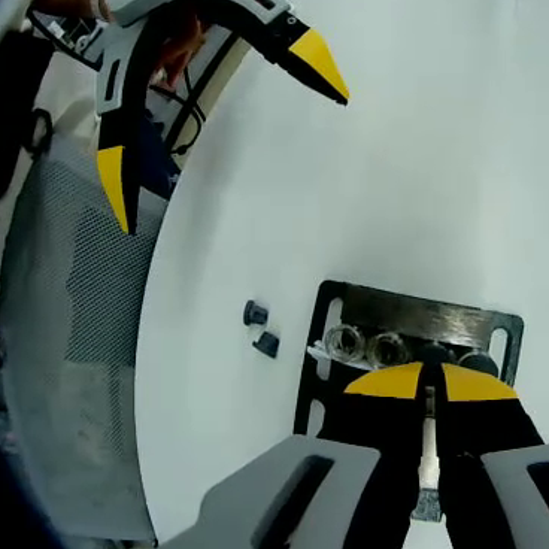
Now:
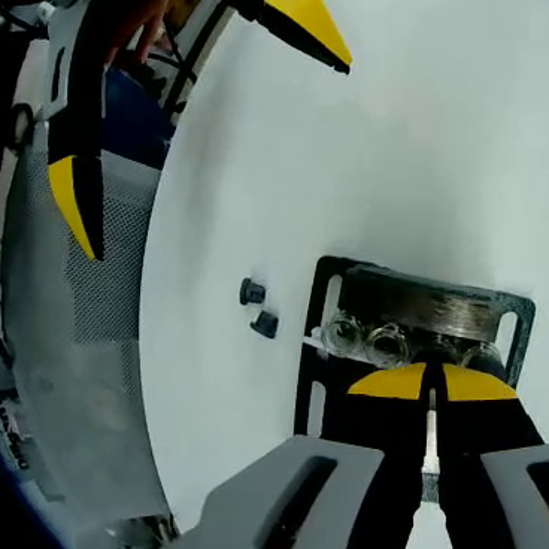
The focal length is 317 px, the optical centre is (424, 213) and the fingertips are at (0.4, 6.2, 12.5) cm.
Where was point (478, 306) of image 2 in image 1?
[470, 315]
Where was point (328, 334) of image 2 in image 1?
[331, 342]
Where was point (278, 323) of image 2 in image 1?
[279, 343]
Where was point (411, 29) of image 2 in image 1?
[400, 72]
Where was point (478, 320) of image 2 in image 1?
[471, 327]
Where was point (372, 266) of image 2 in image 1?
[369, 286]
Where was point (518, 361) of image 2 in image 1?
[510, 375]
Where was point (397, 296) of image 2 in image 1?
[395, 306]
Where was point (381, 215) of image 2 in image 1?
[374, 238]
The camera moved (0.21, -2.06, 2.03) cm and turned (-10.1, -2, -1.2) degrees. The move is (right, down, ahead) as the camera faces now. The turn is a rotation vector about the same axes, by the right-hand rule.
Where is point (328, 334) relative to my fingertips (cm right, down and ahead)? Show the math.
Match in image 1: (331, 342)
Lens distortion: large, but it has little effect on this depth
Corrected for the turn = (331, 342) rotated by (10.1, 2, 1.2) degrees = (345, 278)
Shift in y = 278 - 334 = -56 px
Pixels from centre = 278 - 213 = 65 px
Depth = (focal length * move down - pixels from centre * move ahead) / shift = (317 * (-2.06) - 65 * 2.03) / (-56) = (-653.02 - 131.95) / (-56) = -784.97 / (-56) = 14.0 cm
Right of the camera: about -4.6 cm
Down from the camera: about 5.9 cm
From the fingertips = (right, down, depth) - fingertips = (-4.6, 5.9, 14.0) - (0.4, 6.2, 12.5) = (-5.0, -0.3, 1.5) cm
Between the fingers? maybe
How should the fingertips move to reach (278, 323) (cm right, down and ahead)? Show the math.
Match in image 1: (279, 343)
Lens distortion: too large to triangulate
Estimated depth: about 18.7 cm
Right of the camera: about -9.8 cm
Down from the camera: about 7.3 cm
From the fingertips = (right, down, depth) - fingertips = (-9.8, 7.3, 18.7) - (0.4, 6.2, 12.5) = (-10.2, 1.1, 6.2) cm
Between the fingers? no
